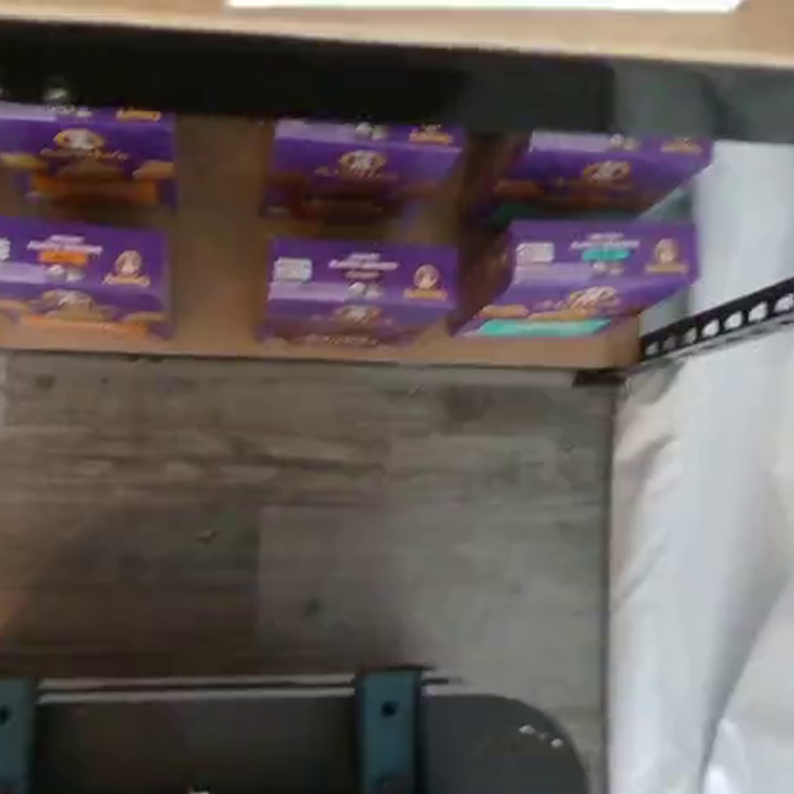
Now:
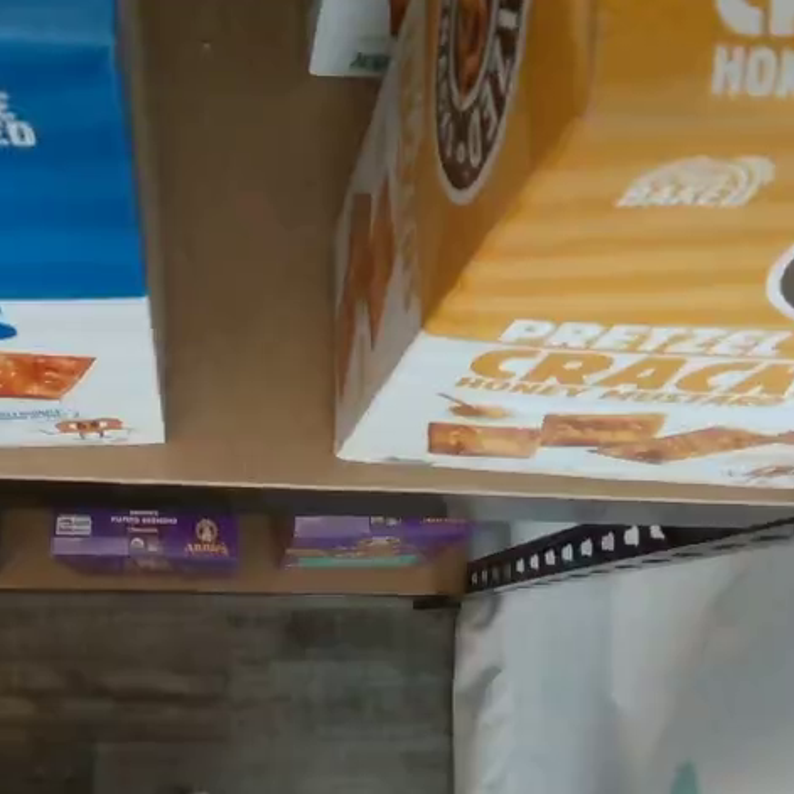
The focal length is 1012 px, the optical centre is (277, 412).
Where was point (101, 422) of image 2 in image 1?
out of view
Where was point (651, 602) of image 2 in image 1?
out of view
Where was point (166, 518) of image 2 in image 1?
[387, 262]
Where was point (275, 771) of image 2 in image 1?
[434, 536]
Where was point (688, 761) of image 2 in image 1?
out of view
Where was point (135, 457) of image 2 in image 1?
[702, 36]
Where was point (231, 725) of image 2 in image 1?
[391, 493]
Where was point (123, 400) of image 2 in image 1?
out of view
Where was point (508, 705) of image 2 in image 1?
[675, 473]
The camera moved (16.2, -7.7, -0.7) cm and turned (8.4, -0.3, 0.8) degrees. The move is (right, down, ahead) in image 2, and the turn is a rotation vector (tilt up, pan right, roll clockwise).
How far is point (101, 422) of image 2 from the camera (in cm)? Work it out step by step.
Match in image 1: out of view, so can't triangulate
Estimated depth ≈ 27.4 cm
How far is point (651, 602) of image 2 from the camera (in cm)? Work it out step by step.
Match in image 1: out of view, so can't triangulate
Estimated depth ≈ 90.9 cm
